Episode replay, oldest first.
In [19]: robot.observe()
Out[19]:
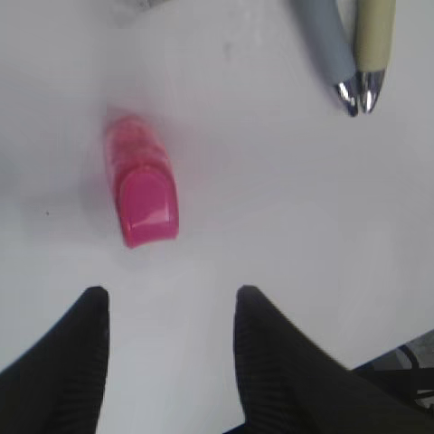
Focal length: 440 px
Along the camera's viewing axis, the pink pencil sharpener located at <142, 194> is 129 millimetres out.
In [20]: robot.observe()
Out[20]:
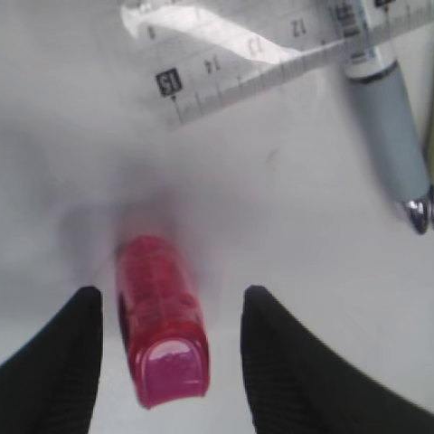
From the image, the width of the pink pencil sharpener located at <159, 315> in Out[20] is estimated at 20 millimetres.
